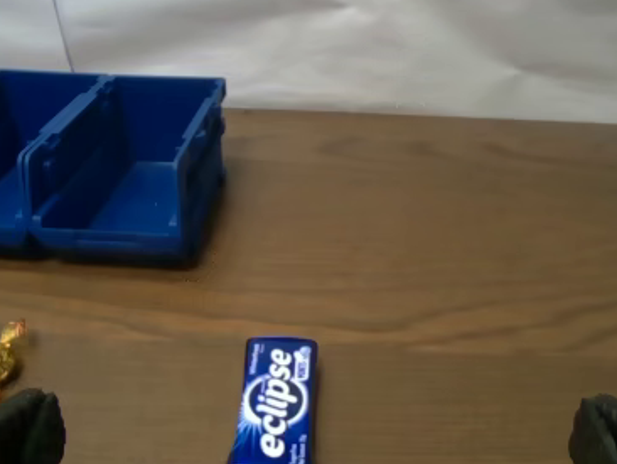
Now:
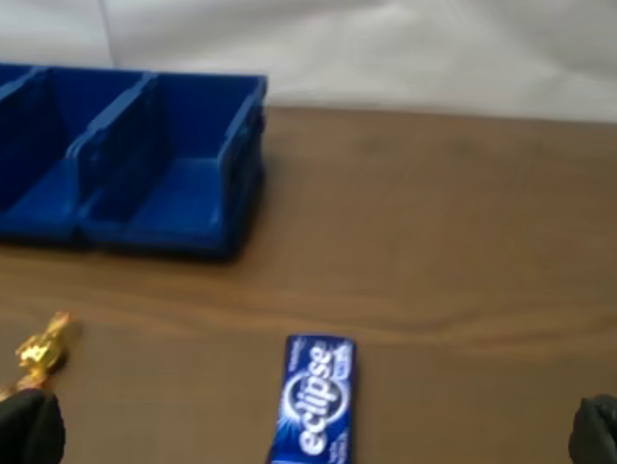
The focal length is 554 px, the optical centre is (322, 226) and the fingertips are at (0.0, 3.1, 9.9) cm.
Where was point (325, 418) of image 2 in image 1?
[286, 420]
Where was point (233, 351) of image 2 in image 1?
[193, 356]
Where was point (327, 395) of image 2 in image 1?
[288, 397]
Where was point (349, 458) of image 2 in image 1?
[310, 459]
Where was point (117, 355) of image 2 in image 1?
[73, 364]
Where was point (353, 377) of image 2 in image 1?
[313, 378]
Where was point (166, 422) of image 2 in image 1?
[123, 431]
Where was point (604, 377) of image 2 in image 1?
[561, 370]
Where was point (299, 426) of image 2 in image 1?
[259, 429]
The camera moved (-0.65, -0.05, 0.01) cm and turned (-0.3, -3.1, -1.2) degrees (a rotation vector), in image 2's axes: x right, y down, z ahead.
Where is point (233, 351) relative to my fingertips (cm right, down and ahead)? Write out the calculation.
In image 1: (193, 356)
Lens distortion: small
Corrected for the turn = (193, 356) rotated by (0.3, 3.1, 1.2) degrees = (222, 349)
Shift in x = 222 − 233 = -11 px
Pixels from centre = 222 − 322 = -100 px
Depth = (focal length × move right − pixels from centre × move ahead) ÷ shift = (554 × (-0.65) − (-100) × 0.01) ÷ (-11) = (-360.1 − (-1)) ÷ (-11) = -359.1 ÷ (-11) = 32.6 cm
Right of the camera = (x − centre x) × depth ÷ focal length = (233 − 322) × 32.6 ÷ 554 = -5.2 cm
Down from the camera = (y − centre y) × depth ÷ focal length = (351 − 226) × 32.6 ÷ 554 = 7.4 cm
Offset = (right, down, depth) − fingertips = (-5.2, 7.4, 32.6) − (0.0, 3.1, 9.9) = (-5.2, 4.3, 22.7) cm
Would closing now pinch that exact spot? no
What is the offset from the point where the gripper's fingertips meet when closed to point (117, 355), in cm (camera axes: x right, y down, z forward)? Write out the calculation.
In image 1: (73, 364)
Lens distortion: small
Corrected for the turn = (73, 364) rotated by (0.3, 3.1, 1.2) degrees = (106, 353)
Shift in x = 106 − 117 = -11 px
Pixels from centre = 106 − 322 = -216 px
Depth = (focal length × move right − pixels from centre × move ahead) ÷ shift = (554 × (-0.65) − (-216) × 0.01) ÷ (-11) = (-360.1 − (-2.16)) ÷ (-11) = -357.94 ÷ (-11) = 32.5 cm
Right of the camera = (x − centre x) × depth ÷ focal length = (117 − 322) × 32.5 ÷ 554 = -12.0 cm
Down from the camera = (y − centre y) × depth ÷ focal length = (355 − 226) × 32.5 ÷ 554 = 7.6 cm
Offset = (right, down, depth) − fingertips = (-12.0, 7.6, 32.5) − (0.0, 3.1, 9.9) = (-12.0, 4.5, 22.6) cm
Would closing now pinch that exact spot? no
